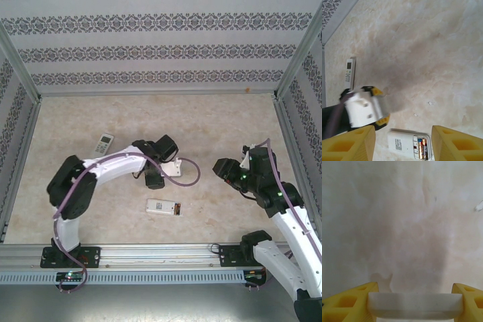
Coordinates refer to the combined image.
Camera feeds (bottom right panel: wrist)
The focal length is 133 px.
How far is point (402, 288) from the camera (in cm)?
14.4
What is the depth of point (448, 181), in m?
0.105
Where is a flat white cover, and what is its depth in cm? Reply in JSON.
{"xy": [416, 305], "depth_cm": 6.6}
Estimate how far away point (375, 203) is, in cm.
12.1
